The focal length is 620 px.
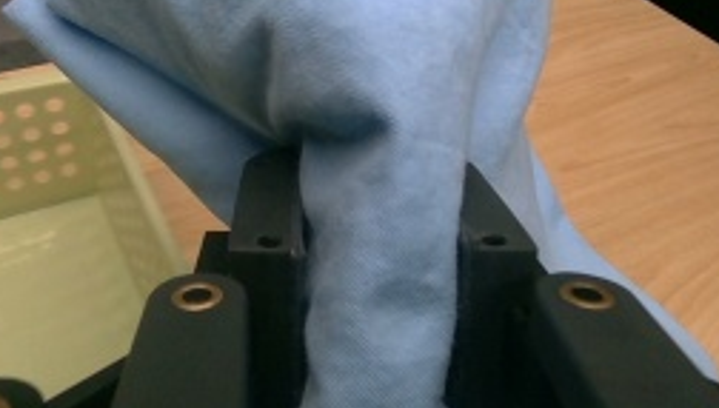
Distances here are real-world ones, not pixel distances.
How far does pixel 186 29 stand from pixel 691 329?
37.0 centimetres

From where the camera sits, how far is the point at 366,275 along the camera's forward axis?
80 mm

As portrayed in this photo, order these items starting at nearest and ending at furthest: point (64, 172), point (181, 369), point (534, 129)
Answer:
point (181, 369) < point (64, 172) < point (534, 129)

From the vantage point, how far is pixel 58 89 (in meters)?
0.30

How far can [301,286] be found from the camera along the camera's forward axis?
0.08m

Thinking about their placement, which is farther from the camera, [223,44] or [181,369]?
[223,44]

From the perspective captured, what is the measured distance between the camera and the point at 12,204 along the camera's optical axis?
33.1cm

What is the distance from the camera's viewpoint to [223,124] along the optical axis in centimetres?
11.6

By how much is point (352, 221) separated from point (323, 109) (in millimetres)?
15

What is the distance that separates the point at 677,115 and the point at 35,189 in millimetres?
481

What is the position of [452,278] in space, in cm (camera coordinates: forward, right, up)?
(8.3, 1.2, -1.0)

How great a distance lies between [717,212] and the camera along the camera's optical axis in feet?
1.48

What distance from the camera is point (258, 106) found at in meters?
0.10

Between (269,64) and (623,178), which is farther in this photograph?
(623,178)

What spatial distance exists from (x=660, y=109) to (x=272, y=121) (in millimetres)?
504

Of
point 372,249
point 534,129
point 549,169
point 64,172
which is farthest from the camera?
point 534,129

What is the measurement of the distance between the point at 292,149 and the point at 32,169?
10.98 inches

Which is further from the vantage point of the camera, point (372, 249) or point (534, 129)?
point (534, 129)

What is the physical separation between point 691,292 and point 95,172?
1.183 feet

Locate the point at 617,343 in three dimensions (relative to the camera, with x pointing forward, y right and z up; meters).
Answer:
(0.069, 0.027, -0.014)

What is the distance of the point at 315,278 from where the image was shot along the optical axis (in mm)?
84

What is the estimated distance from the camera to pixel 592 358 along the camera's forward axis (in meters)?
0.07

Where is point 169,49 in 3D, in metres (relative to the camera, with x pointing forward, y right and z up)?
(0.102, -0.033, 0.026)
